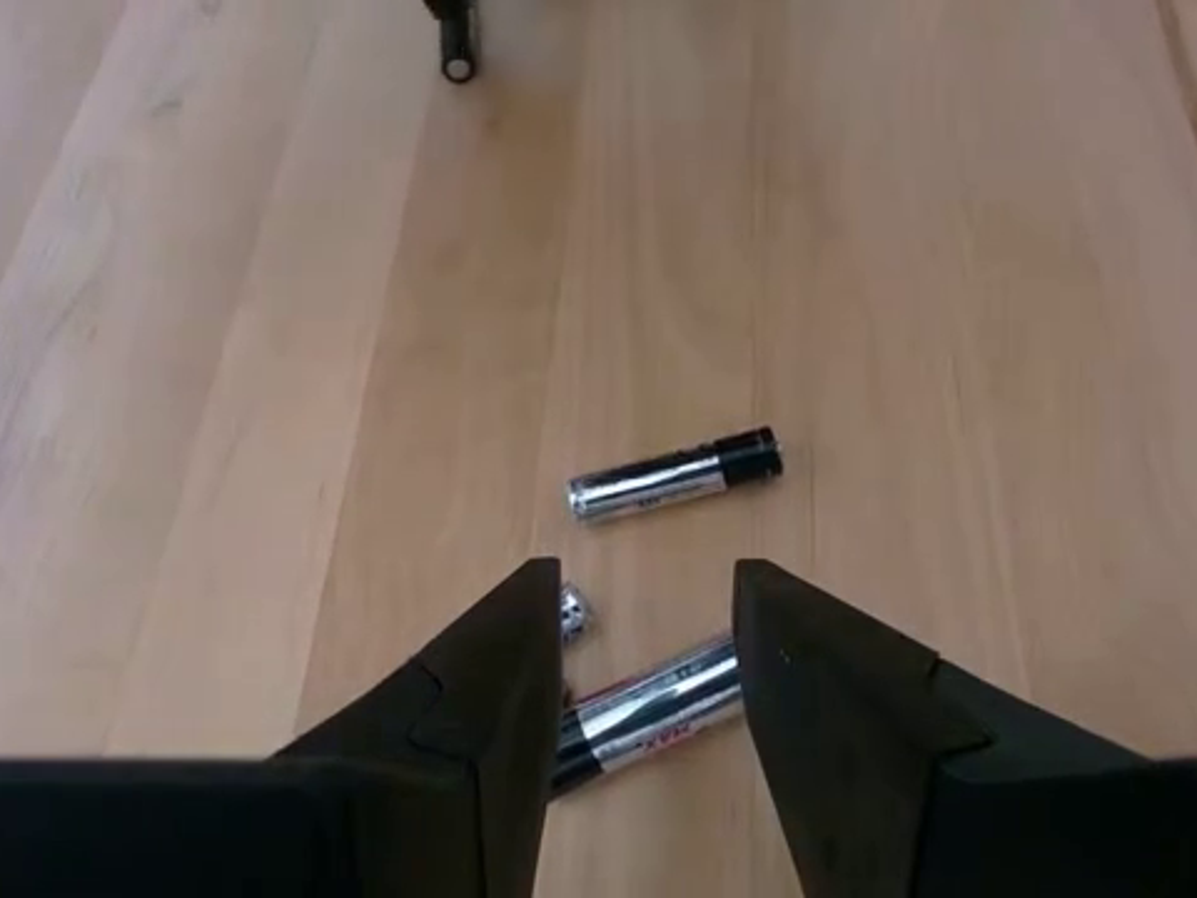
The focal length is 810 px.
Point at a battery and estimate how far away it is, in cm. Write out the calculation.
Location: (726, 462)
Edges: (569, 505), (779, 449)
Span in the image = sqrt((779 - 569)^2 + (505 - 449)^2) = 217 px
True span: about 4.3 cm
Depth = focal length * true span / span in the image = 810 * 4.3 / 217 = 16.1 cm
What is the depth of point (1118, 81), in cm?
18.1
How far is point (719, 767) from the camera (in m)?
0.143
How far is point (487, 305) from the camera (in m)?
0.199
